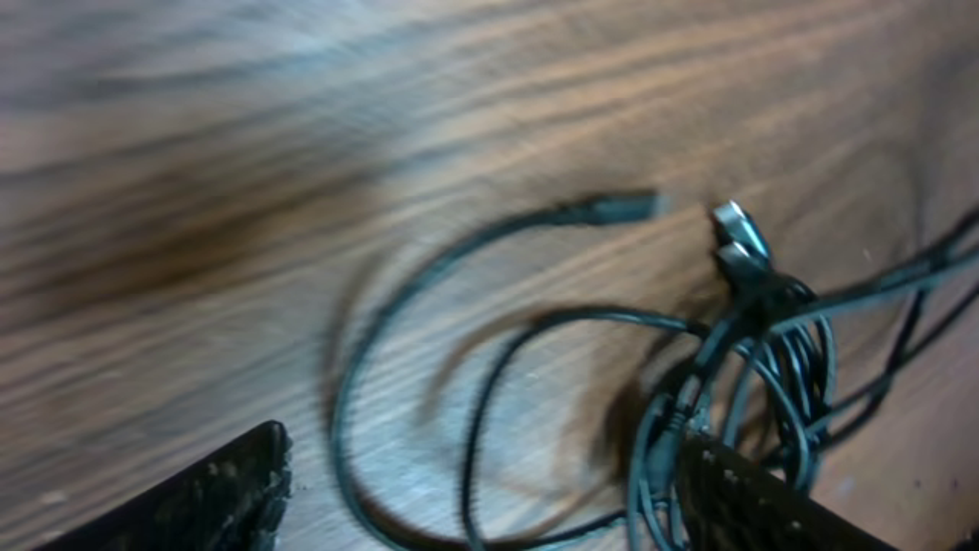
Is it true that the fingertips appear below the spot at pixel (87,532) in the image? No
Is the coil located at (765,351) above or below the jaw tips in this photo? Above
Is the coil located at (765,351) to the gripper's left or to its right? Right
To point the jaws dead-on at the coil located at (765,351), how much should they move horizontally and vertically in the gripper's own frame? Right by 96 millimetres / down by 26 millimetres
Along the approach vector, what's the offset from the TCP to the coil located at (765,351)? 72 millimetres
